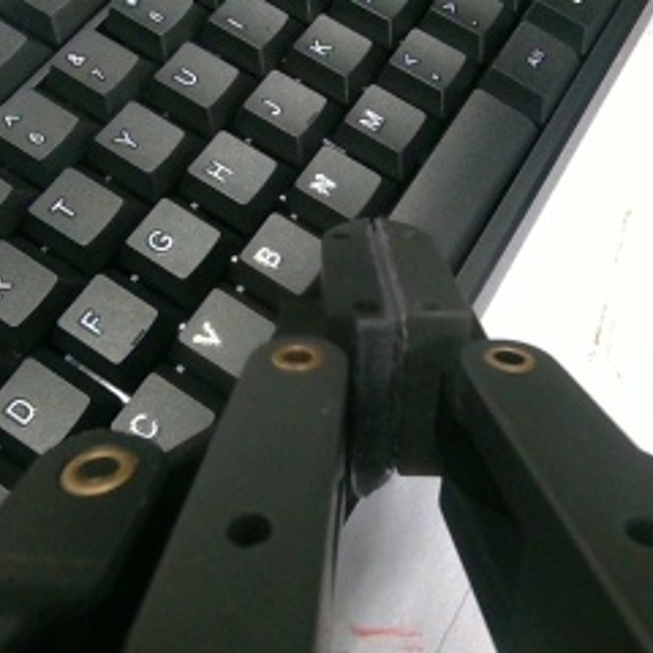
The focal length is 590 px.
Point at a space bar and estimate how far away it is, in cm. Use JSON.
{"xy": [466, 170], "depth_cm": 12.2}
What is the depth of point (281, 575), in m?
0.047
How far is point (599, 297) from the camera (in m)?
0.134
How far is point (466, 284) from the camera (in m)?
0.118
